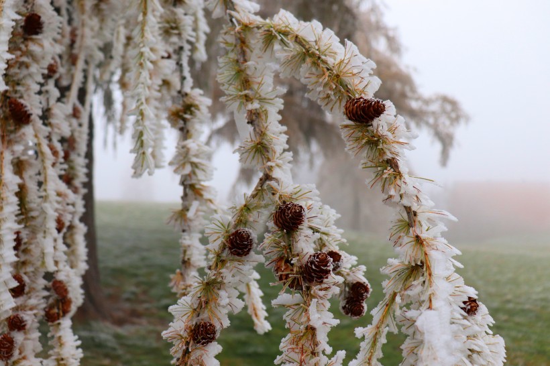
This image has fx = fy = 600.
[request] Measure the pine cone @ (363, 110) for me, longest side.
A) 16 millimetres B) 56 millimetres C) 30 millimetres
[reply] C) 30 millimetres
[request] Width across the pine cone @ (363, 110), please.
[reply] 20 millimetres
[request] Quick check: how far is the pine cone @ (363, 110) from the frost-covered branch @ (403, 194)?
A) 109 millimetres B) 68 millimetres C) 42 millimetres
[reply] B) 68 millimetres
